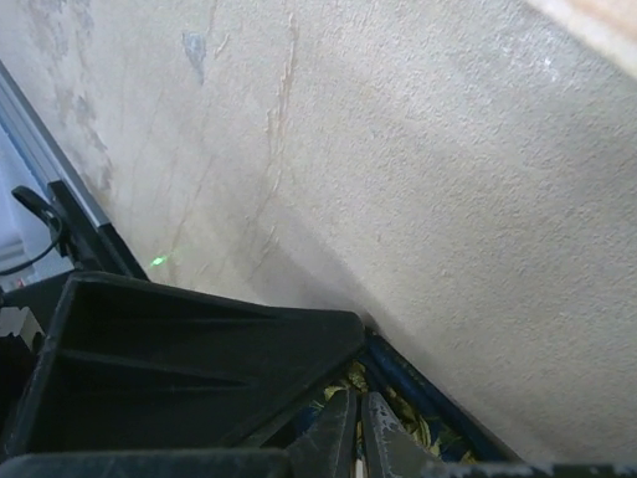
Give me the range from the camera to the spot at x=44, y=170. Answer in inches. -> Roughly 18.2 inches from the viewpoint.
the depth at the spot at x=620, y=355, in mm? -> Its depth is about 102 millimetres.
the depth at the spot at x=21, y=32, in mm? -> Close to 381 millimetres.
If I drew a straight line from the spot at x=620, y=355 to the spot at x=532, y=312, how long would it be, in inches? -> Around 0.8 inches.
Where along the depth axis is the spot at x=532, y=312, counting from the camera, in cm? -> About 11.6 centimetres from the camera.
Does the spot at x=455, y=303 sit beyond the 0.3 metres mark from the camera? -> No.
